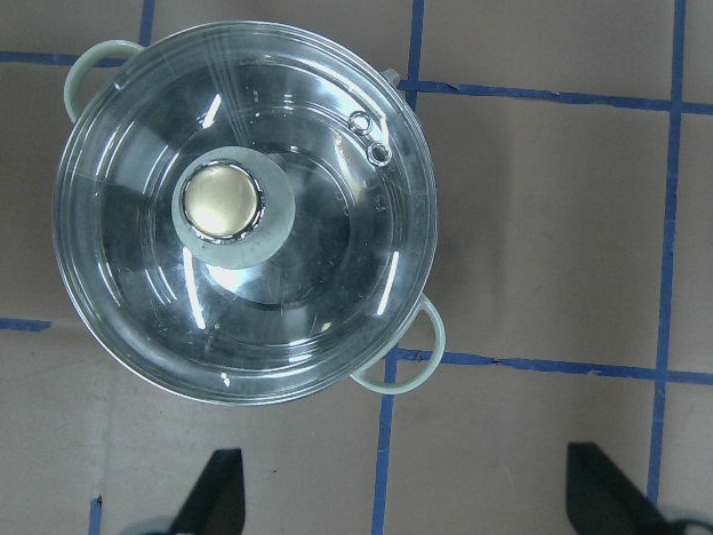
estimated depth of the spot at column 653, row 28:
47.2 centimetres.
straight-line distance the spot at column 166, row 62 to the spot at column 475, row 77:
26.6 centimetres.
the spot at column 29, row 82 z-depth:
47.8 centimetres.
the spot at column 475, row 77 camera depth:
47.3 centimetres.
the spot at column 438, row 88 camera distance:
47.3 centimetres.
